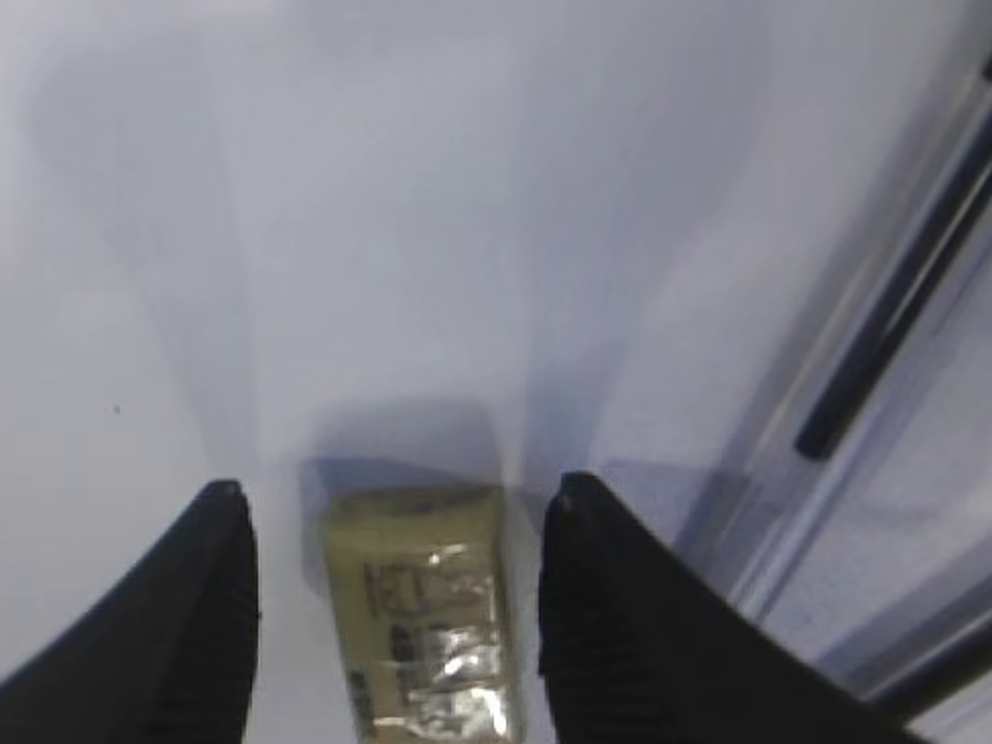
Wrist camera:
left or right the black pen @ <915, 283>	Right
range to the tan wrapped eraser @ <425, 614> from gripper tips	1.4 cm
